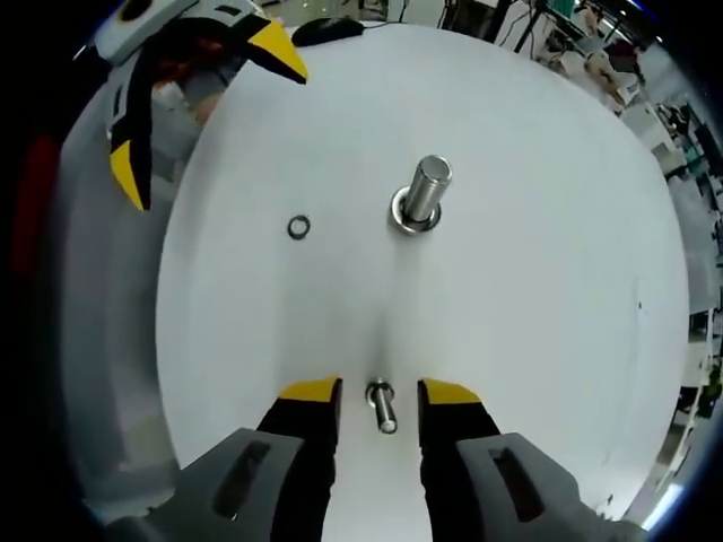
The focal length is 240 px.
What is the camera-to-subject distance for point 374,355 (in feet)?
0.527

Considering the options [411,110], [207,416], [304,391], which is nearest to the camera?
[304,391]

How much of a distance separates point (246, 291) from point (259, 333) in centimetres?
3.3

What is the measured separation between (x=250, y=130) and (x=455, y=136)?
20.5 centimetres

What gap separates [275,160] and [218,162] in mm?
67

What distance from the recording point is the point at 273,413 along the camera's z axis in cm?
7.3

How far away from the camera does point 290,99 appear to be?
19.7 centimetres

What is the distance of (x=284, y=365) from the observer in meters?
0.158

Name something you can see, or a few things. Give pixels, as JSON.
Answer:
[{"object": "small upright bolt", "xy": [381, 404]}]

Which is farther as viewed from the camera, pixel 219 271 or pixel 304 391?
pixel 219 271

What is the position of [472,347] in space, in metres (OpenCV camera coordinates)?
(0.077, 0.053, 0.162)

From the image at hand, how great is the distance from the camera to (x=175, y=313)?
161 mm

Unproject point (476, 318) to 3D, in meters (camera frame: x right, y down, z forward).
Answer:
(0.080, 0.032, 0.165)

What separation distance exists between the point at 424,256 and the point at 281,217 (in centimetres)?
11.3

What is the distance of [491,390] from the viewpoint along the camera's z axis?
0.157 meters

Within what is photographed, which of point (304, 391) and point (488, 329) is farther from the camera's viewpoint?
point (488, 329)

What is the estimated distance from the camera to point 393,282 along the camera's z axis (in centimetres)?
16.8

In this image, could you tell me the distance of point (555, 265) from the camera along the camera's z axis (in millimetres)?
173
